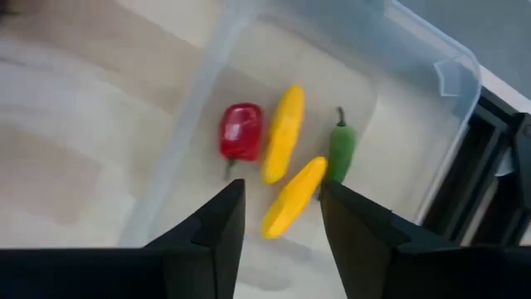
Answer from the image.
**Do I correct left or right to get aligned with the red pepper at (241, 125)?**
left

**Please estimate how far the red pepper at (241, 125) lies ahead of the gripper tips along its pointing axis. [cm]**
5.3

